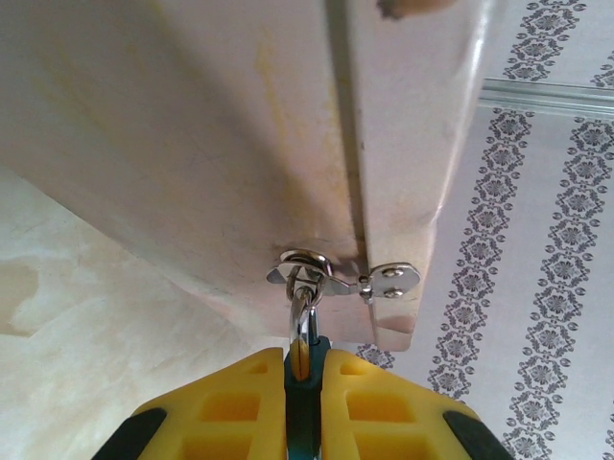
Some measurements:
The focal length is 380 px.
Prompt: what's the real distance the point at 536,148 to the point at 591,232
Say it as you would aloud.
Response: one hundred seventy-three millimetres

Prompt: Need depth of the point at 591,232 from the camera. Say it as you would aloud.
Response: six hundred thirty-two millimetres

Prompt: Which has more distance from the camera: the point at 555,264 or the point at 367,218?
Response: the point at 555,264

